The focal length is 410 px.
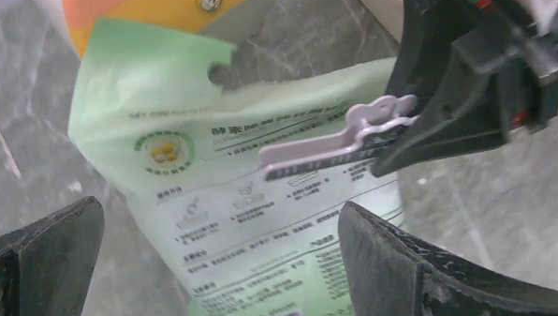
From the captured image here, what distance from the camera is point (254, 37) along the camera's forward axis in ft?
1.602

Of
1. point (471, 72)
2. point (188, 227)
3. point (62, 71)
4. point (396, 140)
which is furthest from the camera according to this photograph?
point (62, 71)

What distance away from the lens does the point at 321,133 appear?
0.333 m

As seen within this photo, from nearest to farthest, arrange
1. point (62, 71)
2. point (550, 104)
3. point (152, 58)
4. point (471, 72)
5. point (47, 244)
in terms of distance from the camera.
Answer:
point (47, 244), point (471, 72), point (550, 104), point (152, 58), point (62, 71)

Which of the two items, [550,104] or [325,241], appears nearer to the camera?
[550,104]

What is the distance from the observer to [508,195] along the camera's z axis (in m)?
0.438

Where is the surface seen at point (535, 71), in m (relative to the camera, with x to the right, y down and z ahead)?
(0.103, -0.035, 0.174)

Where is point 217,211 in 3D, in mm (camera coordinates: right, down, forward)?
(-46, 39, 295)

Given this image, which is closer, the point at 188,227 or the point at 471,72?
the point at 471,72

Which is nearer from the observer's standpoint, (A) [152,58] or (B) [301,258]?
(B) [301,258]

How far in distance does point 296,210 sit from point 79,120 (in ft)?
0.618

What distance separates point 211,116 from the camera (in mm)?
309

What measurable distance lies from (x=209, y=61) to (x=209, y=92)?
0.096 feet

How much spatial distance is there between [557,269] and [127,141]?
416 mm

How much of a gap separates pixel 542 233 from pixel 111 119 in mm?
423

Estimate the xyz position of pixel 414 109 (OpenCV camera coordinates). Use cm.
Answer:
(8.2, -3.0, 25.6)

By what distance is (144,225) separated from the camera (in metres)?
0.291

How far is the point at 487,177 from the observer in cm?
44.3

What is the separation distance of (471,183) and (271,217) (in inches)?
9.76

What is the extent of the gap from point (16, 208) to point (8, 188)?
0.025 meters

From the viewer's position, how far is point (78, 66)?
0.460 meters

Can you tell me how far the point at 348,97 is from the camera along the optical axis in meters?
0.316

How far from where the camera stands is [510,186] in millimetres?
442
